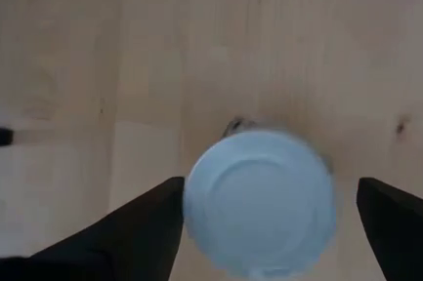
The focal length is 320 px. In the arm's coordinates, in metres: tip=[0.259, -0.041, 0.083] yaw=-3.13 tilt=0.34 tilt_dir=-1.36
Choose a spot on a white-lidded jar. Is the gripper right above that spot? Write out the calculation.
White-lidded jar: at (260, 204)
Where the gripper would land: (273, 190)
Gap right in the image ≈ -0.004 m
Gap up in the image ≈ 0.000 m
Image right, in the arm's axes = (cos(yaw), sin(yaw)) = (cos(-3.13), sin(-3.13)) = (-1.000, -0.012)
Image up, in the arm's axes = (-sin(yaw), cos(yaw)) = (0.012, -1.000)
Move = gap right * image right + gap up * image up = -0.004 * (-1.000, -0.012) + 0.000 * (0.012, -1.000) = (0.004, 0.000) m
New position = tip + move = (0.259, -0.041) + (0.004, 0.000) = (0.263, -0.041) m
Length of the move = sqrt(0.004^2 + 0.000^2) = 0.004 m
Lined up (within 0.02 m)? 0.004 < 0.02, so yes
